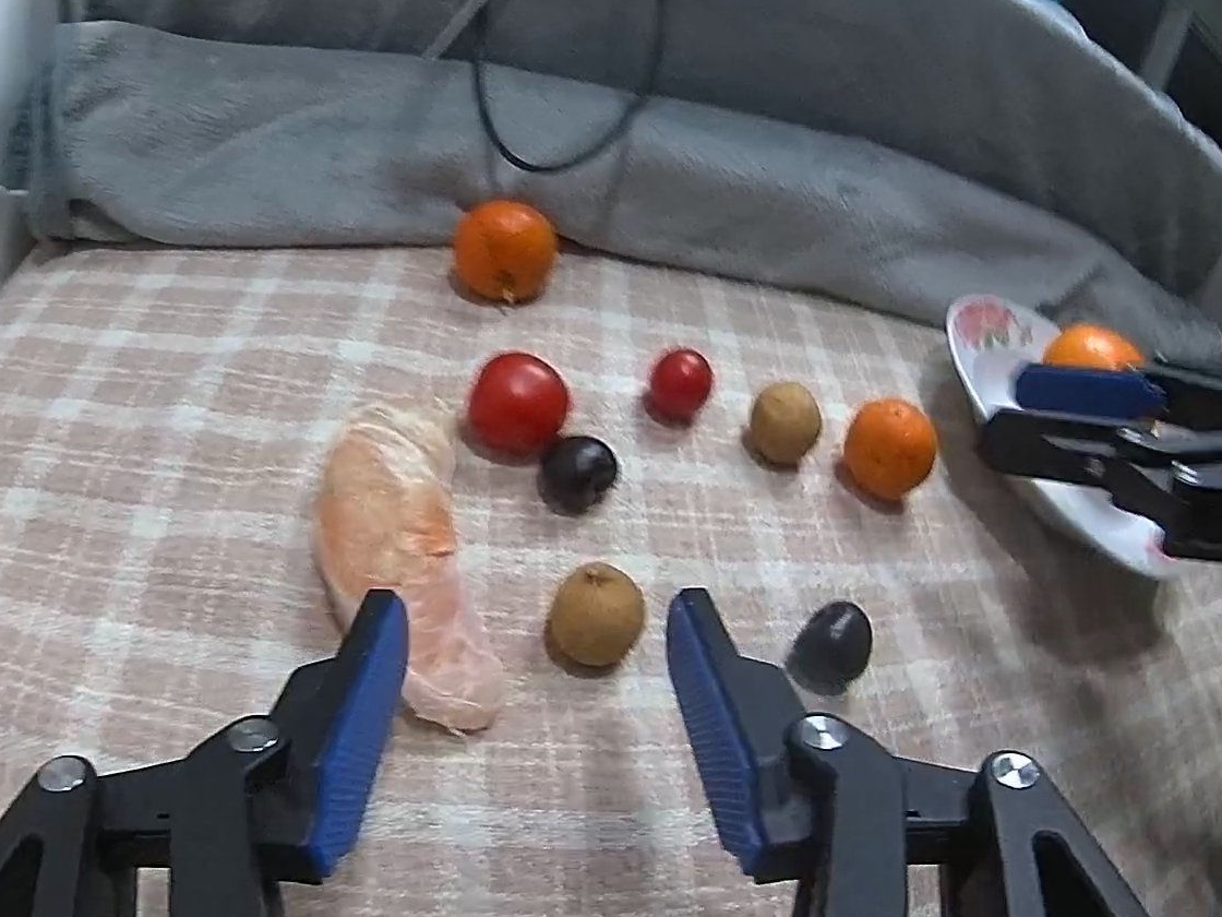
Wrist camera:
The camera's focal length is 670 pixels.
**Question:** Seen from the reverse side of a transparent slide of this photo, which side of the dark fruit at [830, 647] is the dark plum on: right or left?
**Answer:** right

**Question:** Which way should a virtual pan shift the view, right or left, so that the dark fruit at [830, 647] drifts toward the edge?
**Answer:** left

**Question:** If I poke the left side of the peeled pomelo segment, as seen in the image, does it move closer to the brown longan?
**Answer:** yes

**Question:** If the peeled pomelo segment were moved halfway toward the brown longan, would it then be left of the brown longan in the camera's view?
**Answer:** yes

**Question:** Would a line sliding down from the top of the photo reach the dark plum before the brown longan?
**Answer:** yes

